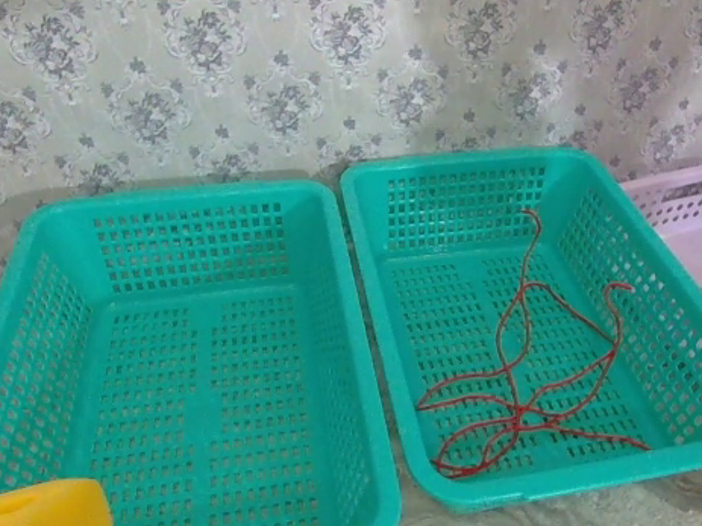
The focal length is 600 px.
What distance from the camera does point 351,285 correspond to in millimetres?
459

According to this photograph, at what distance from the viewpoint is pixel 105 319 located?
57.3 cm

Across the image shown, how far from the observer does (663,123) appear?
1.996 feet

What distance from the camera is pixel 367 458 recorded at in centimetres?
36.1

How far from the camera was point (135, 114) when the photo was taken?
0.533m

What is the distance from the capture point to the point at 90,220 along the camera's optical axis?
0.543 m

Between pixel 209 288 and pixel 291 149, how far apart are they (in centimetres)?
15.7

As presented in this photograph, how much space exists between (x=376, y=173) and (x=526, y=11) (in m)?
0.194

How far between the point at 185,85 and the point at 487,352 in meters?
0.352

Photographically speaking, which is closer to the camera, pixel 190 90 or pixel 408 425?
pixel 408 425

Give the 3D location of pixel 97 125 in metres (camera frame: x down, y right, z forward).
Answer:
(-0.119, -0.217, 0.535)

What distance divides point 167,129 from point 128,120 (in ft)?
0.107

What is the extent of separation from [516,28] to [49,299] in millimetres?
458

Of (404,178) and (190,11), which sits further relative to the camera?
(404,178)

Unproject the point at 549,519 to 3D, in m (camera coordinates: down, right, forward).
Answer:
(0.191, 0.148, 0.423)

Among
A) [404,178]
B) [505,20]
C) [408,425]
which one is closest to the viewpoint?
[408,425]

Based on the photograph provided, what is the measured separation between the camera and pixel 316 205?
0.548 m

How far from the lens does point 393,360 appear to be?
1.329ft

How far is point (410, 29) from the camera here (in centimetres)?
51.2

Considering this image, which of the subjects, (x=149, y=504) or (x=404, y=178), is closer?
(x=149, y=504)

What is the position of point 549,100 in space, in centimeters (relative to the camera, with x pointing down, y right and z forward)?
(-15.8, 19.4, 57.4)

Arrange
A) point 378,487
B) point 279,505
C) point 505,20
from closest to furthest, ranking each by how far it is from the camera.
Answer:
1. point 378,487
2. point 279,505
3. point 505,20

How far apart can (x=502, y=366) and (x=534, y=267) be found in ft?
0.459
